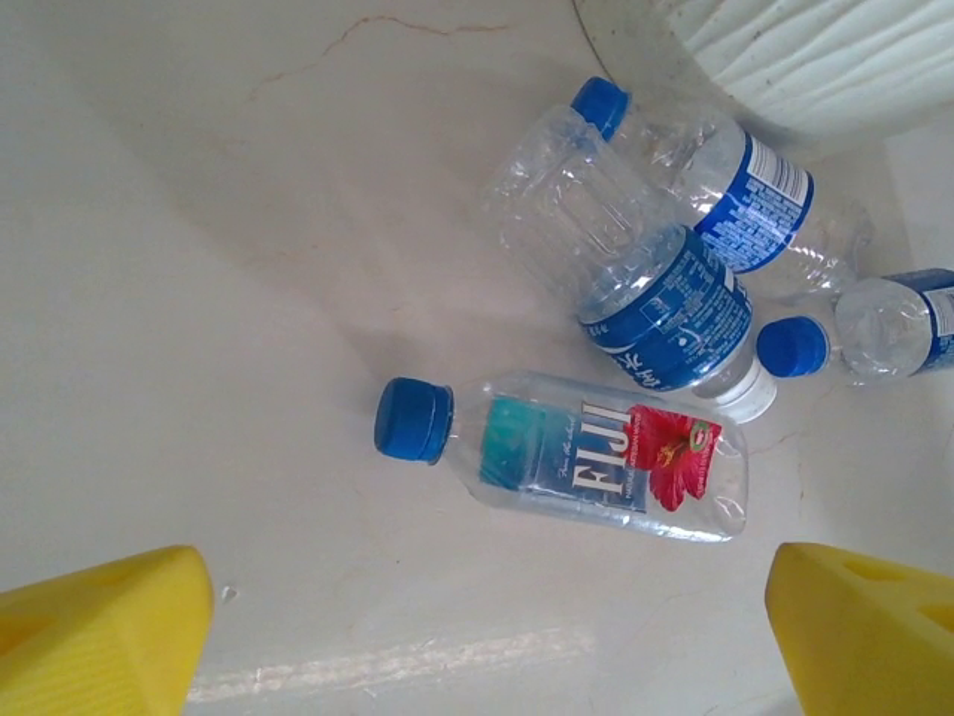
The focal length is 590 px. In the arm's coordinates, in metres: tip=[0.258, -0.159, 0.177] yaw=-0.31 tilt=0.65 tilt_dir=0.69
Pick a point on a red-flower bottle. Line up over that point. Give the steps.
Red-flower bottle: at (538, 443)
Going straight down, the gripper lands at: (339, 475)
Error right in the picture ≈ 0.064 m
Error up in the picture ≈ 0.013 m
Picture right, in the arm's axes = (cos(yaw), sin(yaw)) = (cos(-0.31), sin(-0.31)) = (0.952, -0.305)
Picture up, in the arm's axes = (-sin(yaw), cos(yaw)) = (0.305, 0.952)
Move = error right × picture right + error up × picture up = 0.064 × (0.952, -0.305) + 0.013 × (0.305, 0.952) = (0.065, -0.007) m
New position = tip + move = (0.258, -0.159) + (0.065, -0.007) = (0.323, -0.166) m
Length of the move = √(0.065² + (-0.007)²) = 0.065 m
Already lined up (within 0.02 m)? 0.065 ≥ 0.02, so no
